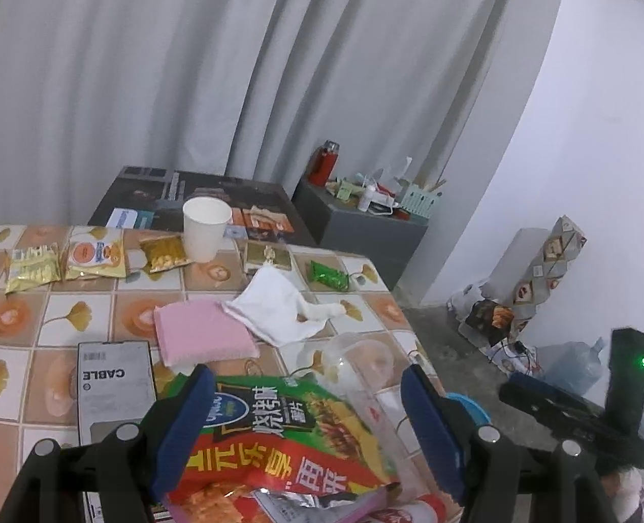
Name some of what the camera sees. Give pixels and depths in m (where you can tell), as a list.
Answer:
- pink cloth [202, 332]: 0.318 m
- tiled table [25, 317]
- paper cup [205, 228]: 0.416 m
- black cable box [114, 388]
- clear plastic cup [355, 363]
- red cap [435, 505]: 0.206 m

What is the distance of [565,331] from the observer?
4.288 ft

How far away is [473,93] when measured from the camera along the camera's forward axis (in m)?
1.271

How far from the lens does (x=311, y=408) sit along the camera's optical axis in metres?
0.231

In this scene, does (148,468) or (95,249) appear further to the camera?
(95,249)

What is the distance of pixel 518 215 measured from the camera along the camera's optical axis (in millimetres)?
1497

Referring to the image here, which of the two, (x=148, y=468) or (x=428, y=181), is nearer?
(x=148, y=468)

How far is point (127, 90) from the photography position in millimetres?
745

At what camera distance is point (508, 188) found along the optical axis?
4.325 feet

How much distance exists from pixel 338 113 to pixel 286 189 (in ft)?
1.238

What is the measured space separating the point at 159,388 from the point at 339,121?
1.177 metres

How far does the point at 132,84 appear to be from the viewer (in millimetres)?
741

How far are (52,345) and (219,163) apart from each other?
33.68 inches

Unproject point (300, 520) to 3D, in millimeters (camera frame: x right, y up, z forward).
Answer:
(-11, -162, 149)

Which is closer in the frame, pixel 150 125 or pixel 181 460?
pixel 181 460

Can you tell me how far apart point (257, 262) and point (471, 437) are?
0.427 meters

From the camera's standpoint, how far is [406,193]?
4.299ft

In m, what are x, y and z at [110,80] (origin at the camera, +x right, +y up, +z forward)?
(-0.641, 0.593, 0.697)
